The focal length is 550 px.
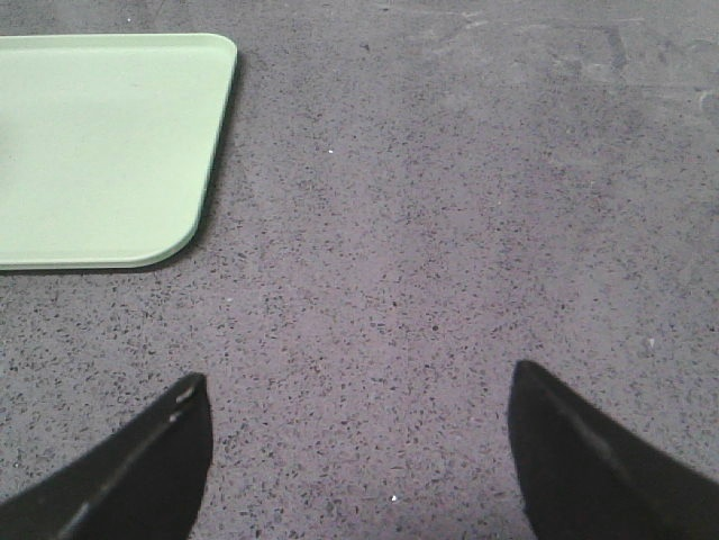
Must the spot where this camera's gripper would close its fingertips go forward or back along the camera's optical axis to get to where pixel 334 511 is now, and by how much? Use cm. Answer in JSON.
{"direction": "forward", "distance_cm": 12.5}

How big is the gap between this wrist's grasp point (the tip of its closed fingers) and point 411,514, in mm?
148

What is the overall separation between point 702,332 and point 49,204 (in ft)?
1.307

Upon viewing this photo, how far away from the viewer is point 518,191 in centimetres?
37.3

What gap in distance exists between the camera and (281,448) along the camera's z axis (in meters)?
0.260

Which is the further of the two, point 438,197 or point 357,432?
point 438,197

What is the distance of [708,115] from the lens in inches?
16.77

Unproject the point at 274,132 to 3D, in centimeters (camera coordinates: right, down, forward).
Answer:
(-6.2, -9.4, 42.0)

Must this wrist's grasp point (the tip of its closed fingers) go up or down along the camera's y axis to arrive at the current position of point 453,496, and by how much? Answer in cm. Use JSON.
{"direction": "down", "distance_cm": 7.3}

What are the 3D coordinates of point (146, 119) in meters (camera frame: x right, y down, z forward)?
(-0.161, -0.105, 0.427)

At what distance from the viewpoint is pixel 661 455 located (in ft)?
0.262

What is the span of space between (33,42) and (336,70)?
0.895 feet

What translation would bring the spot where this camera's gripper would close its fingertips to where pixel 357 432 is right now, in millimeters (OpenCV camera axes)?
(-2, 51, 147)

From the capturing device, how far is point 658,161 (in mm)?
391

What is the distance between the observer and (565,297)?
0.314m

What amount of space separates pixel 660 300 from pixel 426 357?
13.8 cm

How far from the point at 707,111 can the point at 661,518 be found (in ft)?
1.498

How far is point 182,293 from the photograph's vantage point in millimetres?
320

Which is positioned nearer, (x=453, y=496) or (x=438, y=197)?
(x=453, y=496)

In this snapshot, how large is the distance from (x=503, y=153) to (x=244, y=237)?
0.195 m

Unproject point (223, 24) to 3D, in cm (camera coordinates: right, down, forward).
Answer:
(-12.8, -22.3, 53.5)

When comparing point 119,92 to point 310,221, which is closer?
point 310,221

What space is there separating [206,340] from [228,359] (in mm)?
18

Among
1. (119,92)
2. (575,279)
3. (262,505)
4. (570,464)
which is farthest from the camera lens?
(119,92)

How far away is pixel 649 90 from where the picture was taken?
449 millimetres

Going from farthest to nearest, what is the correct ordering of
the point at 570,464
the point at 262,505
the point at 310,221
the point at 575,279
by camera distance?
the point at 310,221 → the point at 575,279 → the point at 262,505 → the point at 570,464

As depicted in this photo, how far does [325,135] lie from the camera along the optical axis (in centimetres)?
41.7
